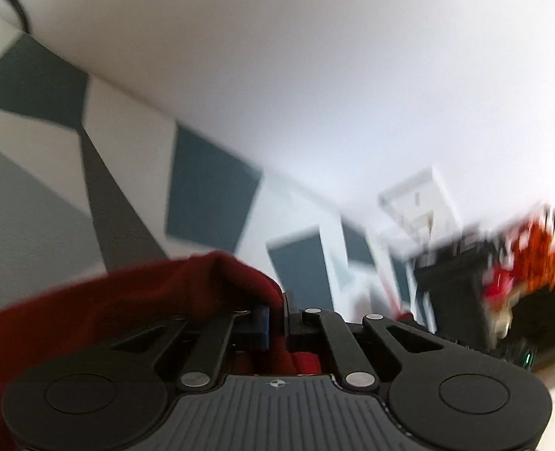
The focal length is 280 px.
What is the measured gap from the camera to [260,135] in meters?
0.28

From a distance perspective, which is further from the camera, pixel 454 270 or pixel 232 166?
pixel 454 270

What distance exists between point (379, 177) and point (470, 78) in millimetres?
187

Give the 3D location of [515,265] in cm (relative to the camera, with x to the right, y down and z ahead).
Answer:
(70.0, 11.4, 60.7)

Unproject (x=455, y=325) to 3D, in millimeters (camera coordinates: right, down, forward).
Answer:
(470, 261, 606)

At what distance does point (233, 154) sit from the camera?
26.9 centimetres

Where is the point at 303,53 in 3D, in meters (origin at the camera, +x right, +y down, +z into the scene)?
(0.022, -0.147, 0.209)

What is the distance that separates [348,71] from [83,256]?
0.25m

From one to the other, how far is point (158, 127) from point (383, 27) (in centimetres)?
21.0

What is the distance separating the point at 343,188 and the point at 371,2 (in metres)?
0.25

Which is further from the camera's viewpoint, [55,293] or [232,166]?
[232,166]

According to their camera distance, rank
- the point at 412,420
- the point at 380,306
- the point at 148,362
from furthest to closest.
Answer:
the point at 380,306 > the point at 148,362 > the point at 412,420

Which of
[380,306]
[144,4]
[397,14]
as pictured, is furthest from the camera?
[380,306]

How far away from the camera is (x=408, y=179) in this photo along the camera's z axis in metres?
0.38

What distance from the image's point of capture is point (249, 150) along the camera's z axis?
0.973ft

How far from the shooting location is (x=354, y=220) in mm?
445

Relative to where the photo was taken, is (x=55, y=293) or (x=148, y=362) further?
(x=55, y=293)

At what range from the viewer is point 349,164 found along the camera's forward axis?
33.9 cm

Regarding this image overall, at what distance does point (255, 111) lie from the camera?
257 millimetres

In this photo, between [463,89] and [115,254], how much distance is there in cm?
36.4

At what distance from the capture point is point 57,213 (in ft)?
0.40

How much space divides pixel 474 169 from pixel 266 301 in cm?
43.1

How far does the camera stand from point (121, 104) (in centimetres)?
18.5
